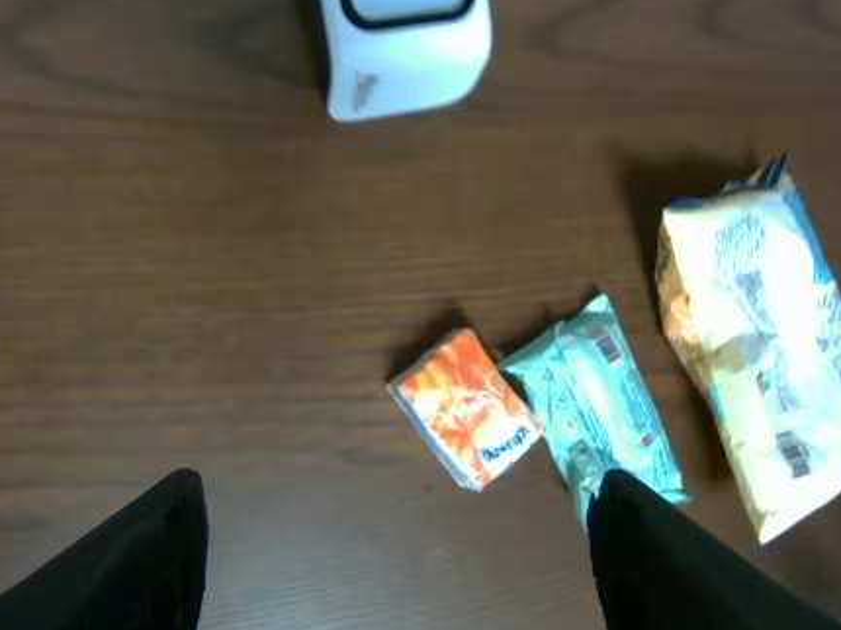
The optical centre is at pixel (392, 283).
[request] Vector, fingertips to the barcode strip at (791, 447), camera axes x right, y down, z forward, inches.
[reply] [8.9, 2.3, 10.2]
